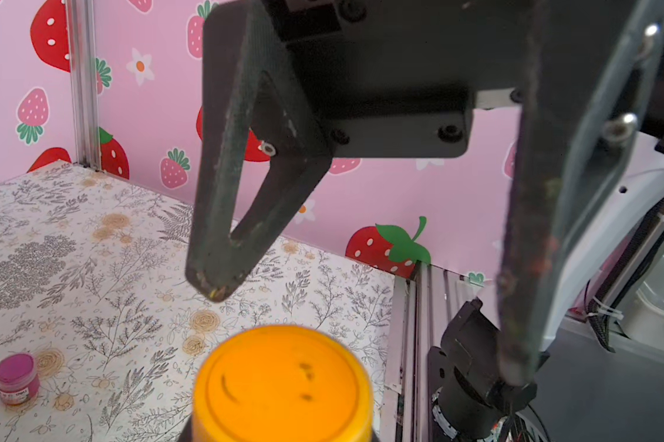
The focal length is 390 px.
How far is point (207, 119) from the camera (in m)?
0.108
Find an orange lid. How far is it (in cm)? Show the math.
Pixel: (282, 388)
Opposite edges: (192, 431), (371, 433)
Span in pixels = sqrt((371 - 192)^2 + (433 - 431)^2) = 179 px
Actual span ≈ 2.8 cm
Distance = focal length * actual span / span in pixels = 390 * 2.8 / 179 = 6.1 cm
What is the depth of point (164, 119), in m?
0.758
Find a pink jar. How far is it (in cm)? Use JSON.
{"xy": [16, 376], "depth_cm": 37.3}
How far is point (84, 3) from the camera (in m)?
0.701
